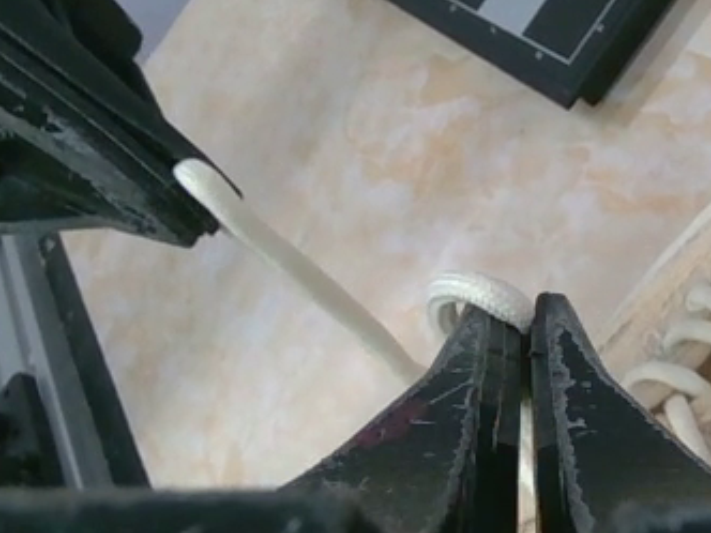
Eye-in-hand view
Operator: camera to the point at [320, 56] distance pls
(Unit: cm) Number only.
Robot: 53.1
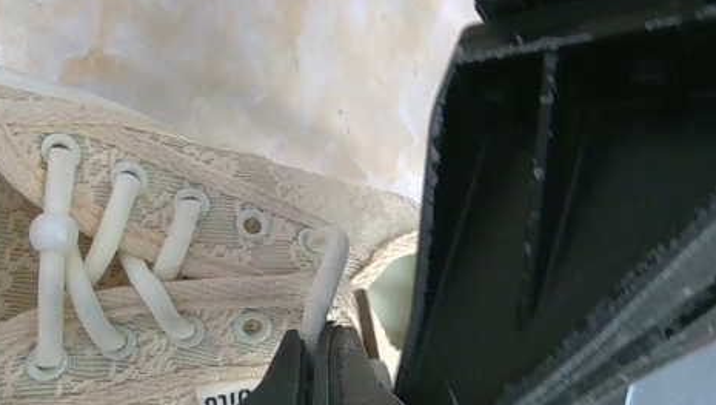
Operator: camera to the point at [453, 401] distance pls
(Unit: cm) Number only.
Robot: 11.6
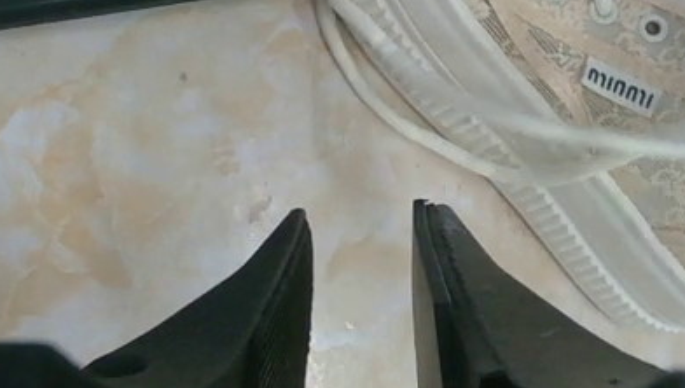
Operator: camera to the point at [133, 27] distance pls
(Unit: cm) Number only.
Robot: 21.4
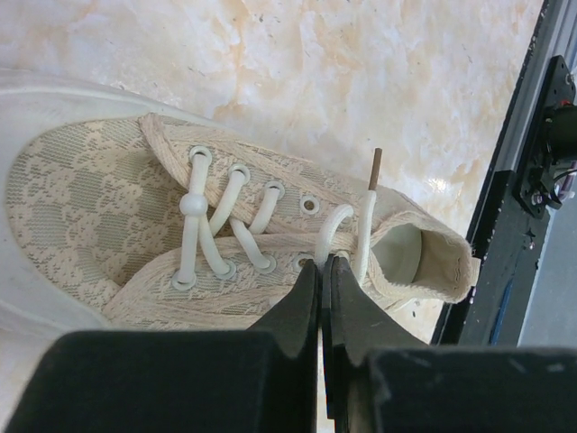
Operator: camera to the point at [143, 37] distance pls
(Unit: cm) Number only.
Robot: 18.5
